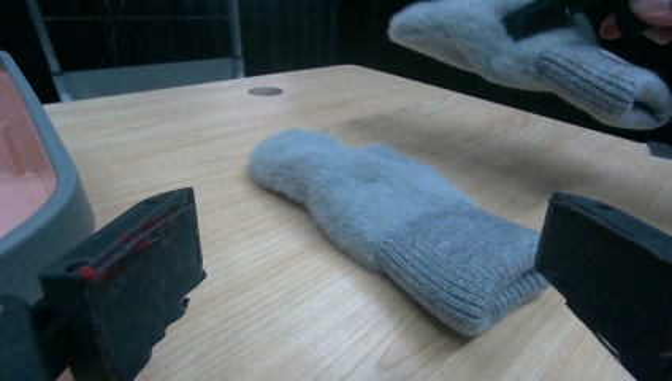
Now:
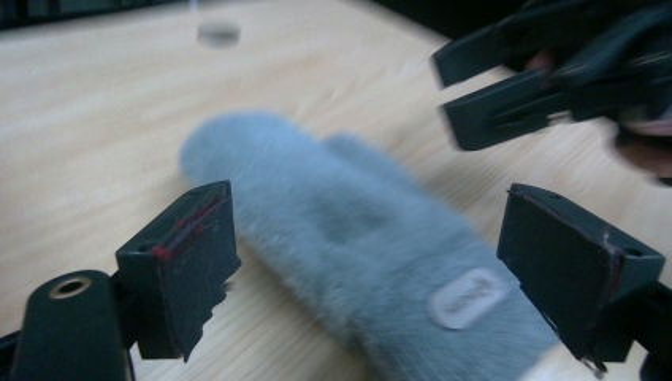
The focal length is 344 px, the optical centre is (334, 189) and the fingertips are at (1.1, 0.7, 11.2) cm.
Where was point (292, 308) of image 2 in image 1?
[329, 244]
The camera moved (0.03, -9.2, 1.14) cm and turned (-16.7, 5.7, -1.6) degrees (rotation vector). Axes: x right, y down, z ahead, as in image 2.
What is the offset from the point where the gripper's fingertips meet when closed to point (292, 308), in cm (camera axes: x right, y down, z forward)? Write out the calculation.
Same point in image 1: (329, 244)
Lens distortion: small
Without the rotation = (329, 244) rotated by (16.7, -5.7, 1.6) degrees = (294, 142)
Disparity in y = 142 − 308 = -166 px
Pixels from centre = 142 − 189 = -47 px
Depth = (focal length × move down − pixels from centre × move ahead) / disparity = (344 × (-9.2) − (-47) × 1.14) / (-166) = (-3164.8 − (-53.58)) / (-166) = -3111.22 / (-166) = 18.7 cm
Right of the camera = (x − centre x) × depth / focal length = (292 − 334) × 18.7 / 344 = -2.3 cm
Down from the camera = (y − centre y) × depth / focal length = (308 − 189) × 18.7 / 344 = 6.5 cm
Offset = (right, down, depth) − fingertips = (-2.3, 6.5, 18.7) − (1.1, 0.7, 11.2) = (-3.4, 5.8, 7.5) cm
Is that point where the fingertips would close? no
